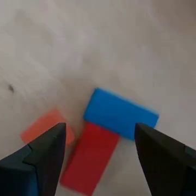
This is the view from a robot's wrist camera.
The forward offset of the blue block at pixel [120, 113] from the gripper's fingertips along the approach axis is 3.9 centimeters.
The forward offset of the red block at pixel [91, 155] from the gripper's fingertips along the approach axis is 2.7 centimeters.
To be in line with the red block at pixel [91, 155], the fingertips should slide 0.4 centimeters to the left.
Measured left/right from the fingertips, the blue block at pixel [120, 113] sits 2.0 centimeters to the right.
